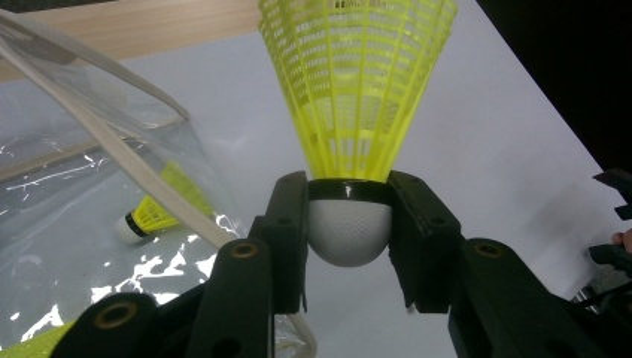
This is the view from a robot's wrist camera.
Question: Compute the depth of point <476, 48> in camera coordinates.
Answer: In this image, the depth of point <476, 48> is roughly 537mm.

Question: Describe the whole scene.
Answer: A black gripper is seen from above a pale tabletop, with a yellow shuttlecock between its jaws. To the left is a clear plastic bag with beige trim, and another yellow shuttlecock can be seen through it. The area at the upper right is dark.

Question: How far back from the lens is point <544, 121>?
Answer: Point <544, 121> has a depth from the camera of 524mm.

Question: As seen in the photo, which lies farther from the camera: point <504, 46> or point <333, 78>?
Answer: In terms of distance to the camera, between point <504, 46> and point <333, 78> the larger belongs to point <504, 46>.

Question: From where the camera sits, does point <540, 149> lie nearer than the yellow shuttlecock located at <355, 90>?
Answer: No

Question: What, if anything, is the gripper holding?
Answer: It is holding a yellow shuttlecock with a white base and a black band.

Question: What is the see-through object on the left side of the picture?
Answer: It is a clear plastic bag with pale beige trim.

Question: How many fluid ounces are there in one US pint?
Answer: There are 16 US fluid ounces in one US pint.

